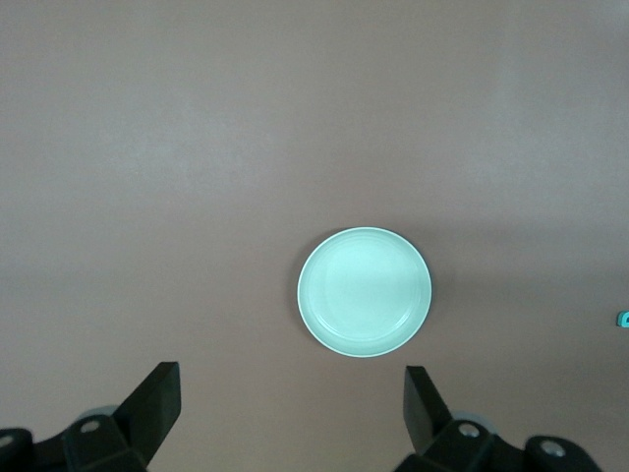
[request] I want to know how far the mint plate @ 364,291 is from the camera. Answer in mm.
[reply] 586 millimeters from the camera.
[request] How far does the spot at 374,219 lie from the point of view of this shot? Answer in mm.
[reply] The camera is 578 millimeters from the spot at 374,219.
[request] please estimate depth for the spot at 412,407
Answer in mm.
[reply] It's roughly 138 millimeters from the lens.
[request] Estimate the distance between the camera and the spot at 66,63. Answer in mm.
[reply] 540 millimeters, roughly.
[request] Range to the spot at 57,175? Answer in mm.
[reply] Maybe 561 millimeters.
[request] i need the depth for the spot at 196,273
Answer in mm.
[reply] 585 millimeters.
